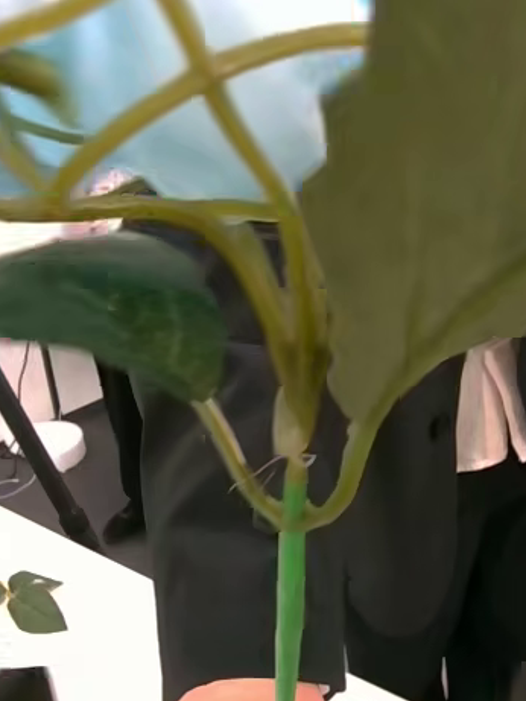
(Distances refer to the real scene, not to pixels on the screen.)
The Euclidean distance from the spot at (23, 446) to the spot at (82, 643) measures 66.2 centimeters.
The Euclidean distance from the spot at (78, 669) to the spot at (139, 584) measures 11.5 centimeters.
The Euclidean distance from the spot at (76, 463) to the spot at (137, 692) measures 201.1 centimeters.
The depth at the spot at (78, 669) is 51.5 centimeters.
